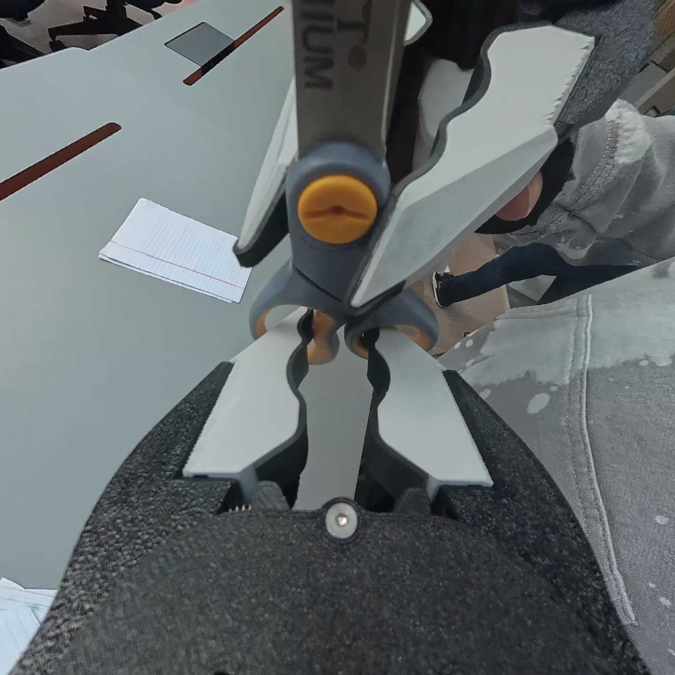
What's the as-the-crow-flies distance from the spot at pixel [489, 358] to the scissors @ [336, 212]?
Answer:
0.312m
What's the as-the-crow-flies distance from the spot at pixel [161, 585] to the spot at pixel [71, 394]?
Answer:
0.380m
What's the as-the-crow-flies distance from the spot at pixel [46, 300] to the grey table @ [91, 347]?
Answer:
0.081m
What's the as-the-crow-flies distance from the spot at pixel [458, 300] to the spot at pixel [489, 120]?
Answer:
1.898m
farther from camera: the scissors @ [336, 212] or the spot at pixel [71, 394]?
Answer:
the spot at pixel [71, 394]
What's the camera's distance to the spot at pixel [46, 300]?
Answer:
0.343m
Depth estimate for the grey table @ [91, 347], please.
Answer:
0.340m
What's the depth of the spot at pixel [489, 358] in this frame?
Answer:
0.318m
